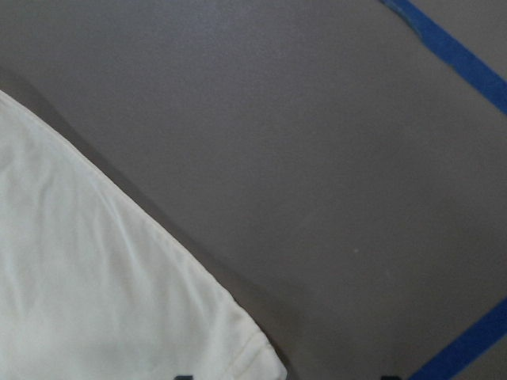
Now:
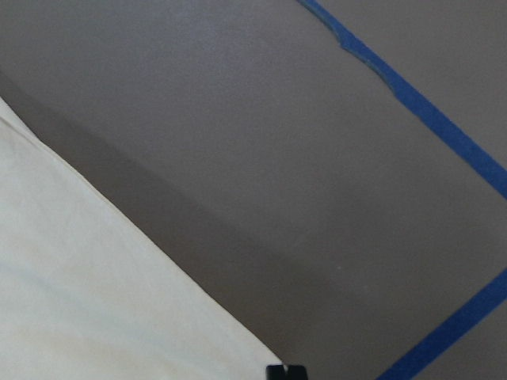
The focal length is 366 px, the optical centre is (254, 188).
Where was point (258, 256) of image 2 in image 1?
[259, 239]
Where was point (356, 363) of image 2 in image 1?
[377, 364]
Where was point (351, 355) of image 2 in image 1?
[370, 354]
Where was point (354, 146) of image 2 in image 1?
[372, 106]
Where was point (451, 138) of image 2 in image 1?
[492, 93]
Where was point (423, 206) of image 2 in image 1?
[457, 176]
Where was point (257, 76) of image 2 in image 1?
[255, 28]
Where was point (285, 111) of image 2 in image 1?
[289, 67]
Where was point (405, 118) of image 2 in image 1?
[435, 70]
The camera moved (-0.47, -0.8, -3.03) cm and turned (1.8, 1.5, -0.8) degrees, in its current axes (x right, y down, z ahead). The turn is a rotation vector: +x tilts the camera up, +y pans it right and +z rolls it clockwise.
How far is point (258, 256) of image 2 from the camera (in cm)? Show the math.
Same point in image 1: (259, 239)
Lens distortion: small
Without the rotation = (259, 239) rotated by (-1.8, -1.5, 0.8) degrees = (249, 251)
Shift in x = 249 - 258 = -9 px, too small to triangulate
Depth: about 20.1 cm
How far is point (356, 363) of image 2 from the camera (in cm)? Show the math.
Same point in image 1: (377, 364)
Lens distortion: small
Without the rotation = (377, 364) rotated by (-1.8, -1.5, 0.8) degrees = (366, 378)
Shift in y = 378 - 363 = 15 px
Pixels from centre = 378 - 188 = 190 px
Depth = (focal length * move down - pixels from centre * move ahead) / shift = (366 * (-0.8) - 190 * (-3.03)) / 15 = (-292.8 - (-575.7)) / 15 = 282.9 / 15 = 18.9 cm
